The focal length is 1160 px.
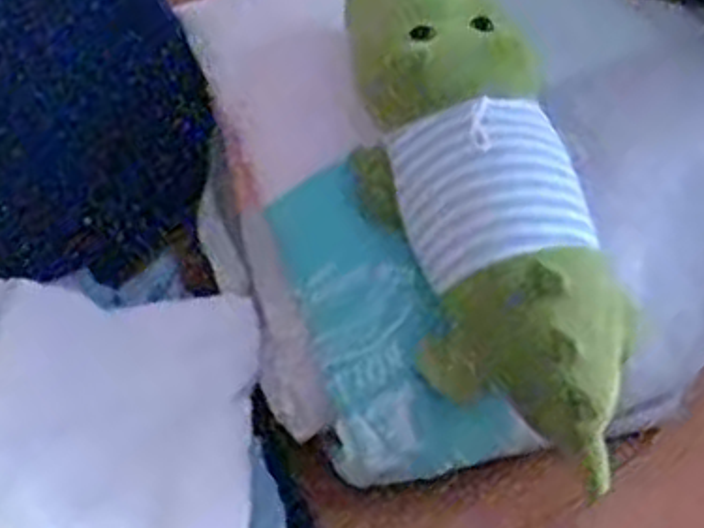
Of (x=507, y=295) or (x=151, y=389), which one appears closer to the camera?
(x=507, y=295)

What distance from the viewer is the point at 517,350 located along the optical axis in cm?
71.7

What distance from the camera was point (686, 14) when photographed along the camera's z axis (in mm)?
881

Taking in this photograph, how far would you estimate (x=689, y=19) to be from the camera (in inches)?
34.57

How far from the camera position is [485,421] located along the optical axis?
2.431 ft

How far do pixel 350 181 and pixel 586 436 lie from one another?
0.25 metres

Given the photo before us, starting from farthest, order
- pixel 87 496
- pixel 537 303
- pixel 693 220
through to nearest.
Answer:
pixel 693 220 → pixel 87 496 → pixel 537 303

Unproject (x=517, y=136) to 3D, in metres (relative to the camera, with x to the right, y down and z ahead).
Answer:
(0.105, -0.080, 0.734)

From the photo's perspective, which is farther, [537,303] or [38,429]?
[38,429]

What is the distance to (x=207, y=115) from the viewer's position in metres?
0.92

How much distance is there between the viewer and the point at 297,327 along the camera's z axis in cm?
82.5

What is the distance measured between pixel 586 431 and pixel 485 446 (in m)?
0.07

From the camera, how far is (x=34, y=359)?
2.776 feet

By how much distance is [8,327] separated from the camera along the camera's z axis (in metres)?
0.86

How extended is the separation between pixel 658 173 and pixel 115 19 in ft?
1.40

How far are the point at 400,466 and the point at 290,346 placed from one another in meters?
0.13

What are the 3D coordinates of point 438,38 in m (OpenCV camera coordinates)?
(0.057, -0.146, 0.759)

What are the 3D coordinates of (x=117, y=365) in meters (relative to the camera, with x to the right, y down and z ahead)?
(-0.171, 0.075, 0.854)

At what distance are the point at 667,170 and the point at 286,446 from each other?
0.35 m

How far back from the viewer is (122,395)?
0.84 meters

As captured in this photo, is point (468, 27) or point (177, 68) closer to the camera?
point (468, 27)

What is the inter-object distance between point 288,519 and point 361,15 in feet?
1.14

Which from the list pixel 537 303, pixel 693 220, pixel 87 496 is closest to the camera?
pixel 537 303
